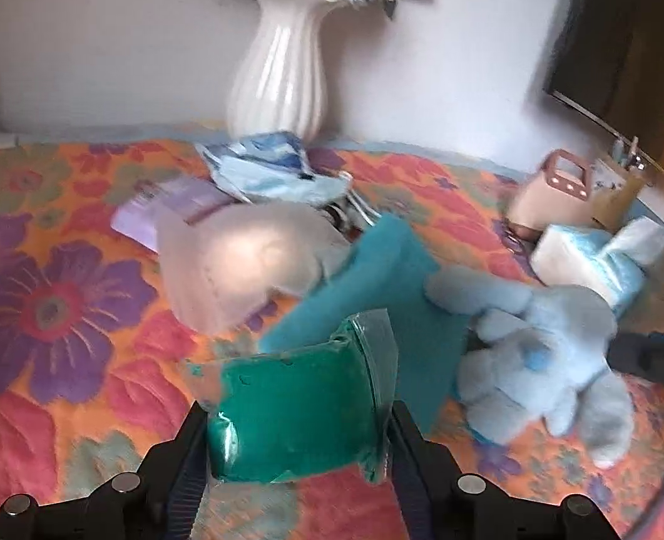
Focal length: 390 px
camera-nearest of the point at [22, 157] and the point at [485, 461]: The point at [485, 461].
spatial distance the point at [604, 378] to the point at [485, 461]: 9 cm.
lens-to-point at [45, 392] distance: 13 cm.
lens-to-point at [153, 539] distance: 5 cm.
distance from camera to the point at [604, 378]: 18 cm.
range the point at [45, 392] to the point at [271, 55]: 29 cm.
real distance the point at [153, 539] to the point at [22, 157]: 36 cm.
